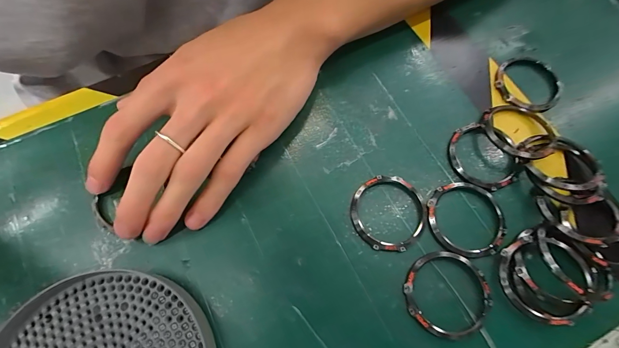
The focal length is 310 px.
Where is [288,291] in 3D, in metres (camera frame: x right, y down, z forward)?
(-0.012, 0.069, 0.181)

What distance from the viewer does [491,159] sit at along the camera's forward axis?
213mm

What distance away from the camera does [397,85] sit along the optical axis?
231 mm

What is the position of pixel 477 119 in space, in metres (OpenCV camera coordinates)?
(0.118, -0.038, 0.216)

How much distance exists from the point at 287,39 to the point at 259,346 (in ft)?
0.60

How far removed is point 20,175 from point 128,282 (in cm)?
11.1

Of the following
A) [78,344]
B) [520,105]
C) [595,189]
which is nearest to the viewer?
[78,344]

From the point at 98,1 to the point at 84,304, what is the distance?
0.20m

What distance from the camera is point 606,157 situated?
24.3 centimetres

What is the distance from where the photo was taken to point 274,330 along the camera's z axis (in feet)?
0.57

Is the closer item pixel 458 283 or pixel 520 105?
pixel 458 283

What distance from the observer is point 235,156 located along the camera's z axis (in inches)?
7.15

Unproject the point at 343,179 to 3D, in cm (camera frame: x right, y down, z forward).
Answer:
(2.2, 0.4, 20.4)

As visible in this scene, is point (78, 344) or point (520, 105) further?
point (520, 105)

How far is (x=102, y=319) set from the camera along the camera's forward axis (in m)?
0.17

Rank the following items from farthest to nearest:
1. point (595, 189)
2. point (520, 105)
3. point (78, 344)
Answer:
point (520, 105), point (595, 189), point (78, 344)

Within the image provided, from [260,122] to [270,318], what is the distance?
11.4cm

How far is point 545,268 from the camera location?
0.569 ft

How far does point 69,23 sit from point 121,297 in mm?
197

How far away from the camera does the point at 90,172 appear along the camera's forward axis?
18.4cm

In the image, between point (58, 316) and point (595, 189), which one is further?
point (595, 189)

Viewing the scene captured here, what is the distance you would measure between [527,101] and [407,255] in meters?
0.15

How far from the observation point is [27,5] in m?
0.21
